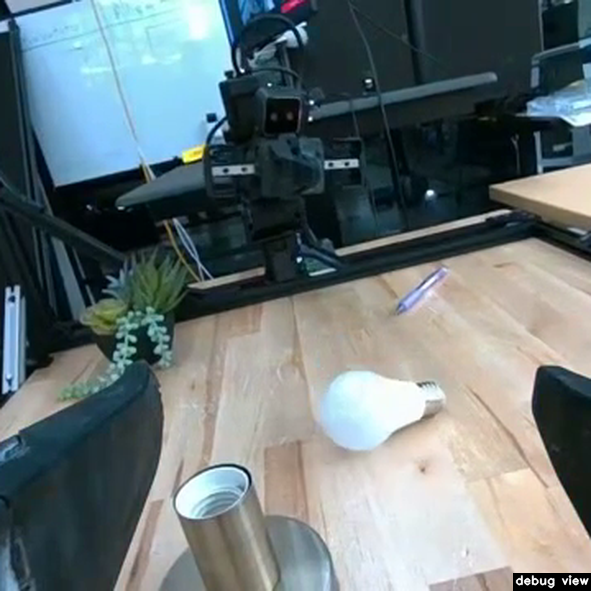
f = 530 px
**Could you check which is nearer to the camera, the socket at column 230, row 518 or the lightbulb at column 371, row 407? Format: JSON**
{"result": "socket"}

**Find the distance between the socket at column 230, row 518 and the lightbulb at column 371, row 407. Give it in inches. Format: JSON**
{"result_in": 6.6}

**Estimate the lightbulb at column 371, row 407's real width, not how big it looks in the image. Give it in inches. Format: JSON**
{"result_in": 1.9}

